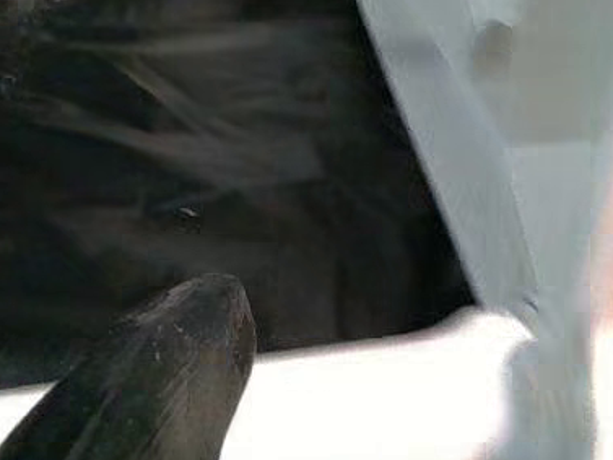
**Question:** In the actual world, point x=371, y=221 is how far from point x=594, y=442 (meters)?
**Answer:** About 0.159 m.

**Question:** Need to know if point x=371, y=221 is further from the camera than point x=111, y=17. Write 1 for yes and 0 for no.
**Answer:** 0

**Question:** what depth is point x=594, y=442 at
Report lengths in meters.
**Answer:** About 0.118 m.

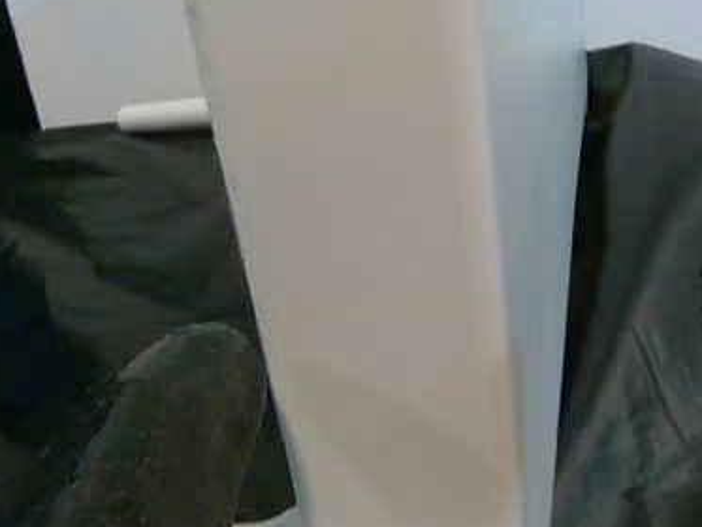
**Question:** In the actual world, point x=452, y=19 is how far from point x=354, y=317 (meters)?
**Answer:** About 0.040 m.

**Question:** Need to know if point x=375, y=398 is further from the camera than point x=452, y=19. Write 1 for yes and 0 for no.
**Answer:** 1

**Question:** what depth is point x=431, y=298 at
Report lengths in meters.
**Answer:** About 0.099 m.

